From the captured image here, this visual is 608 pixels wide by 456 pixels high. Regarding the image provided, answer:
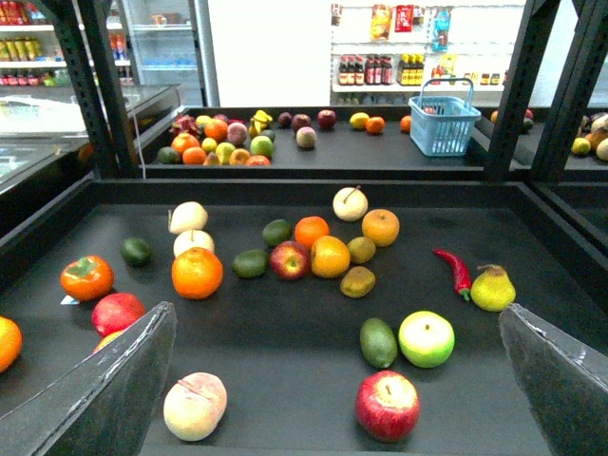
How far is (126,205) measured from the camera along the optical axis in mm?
1080

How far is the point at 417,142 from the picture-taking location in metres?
1.529

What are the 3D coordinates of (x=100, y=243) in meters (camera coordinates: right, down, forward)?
(-0.494, 0.027, 0.911)

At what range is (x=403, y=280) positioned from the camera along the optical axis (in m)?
0.778

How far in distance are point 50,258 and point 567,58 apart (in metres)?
1.338

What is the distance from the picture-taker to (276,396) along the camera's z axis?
554 millimetres

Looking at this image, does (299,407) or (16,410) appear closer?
(16,410)

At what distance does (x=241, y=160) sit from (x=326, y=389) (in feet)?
3.167

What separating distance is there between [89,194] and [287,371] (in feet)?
2.647

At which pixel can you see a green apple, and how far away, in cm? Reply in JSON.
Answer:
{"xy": [427, 339], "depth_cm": 57.1}

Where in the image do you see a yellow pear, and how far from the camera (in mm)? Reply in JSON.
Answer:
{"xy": [493, 289], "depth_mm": 680}

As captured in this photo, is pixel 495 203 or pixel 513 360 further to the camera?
pixel 495 203

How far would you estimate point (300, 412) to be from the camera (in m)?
0.532

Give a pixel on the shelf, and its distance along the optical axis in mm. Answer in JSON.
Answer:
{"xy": [285, 370], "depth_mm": 594}

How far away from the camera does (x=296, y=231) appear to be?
2.851 ft

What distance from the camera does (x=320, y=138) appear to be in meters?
1.639

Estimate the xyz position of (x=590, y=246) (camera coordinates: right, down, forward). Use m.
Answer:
(0.595, 0.029, 0.778)

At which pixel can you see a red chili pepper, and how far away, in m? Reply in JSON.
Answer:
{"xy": [462, 277], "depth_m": 0.756}

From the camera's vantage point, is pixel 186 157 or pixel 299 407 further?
pixel 186 157

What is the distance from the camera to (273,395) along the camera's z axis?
55.6 centimetres

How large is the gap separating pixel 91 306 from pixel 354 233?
60.4 centimetres
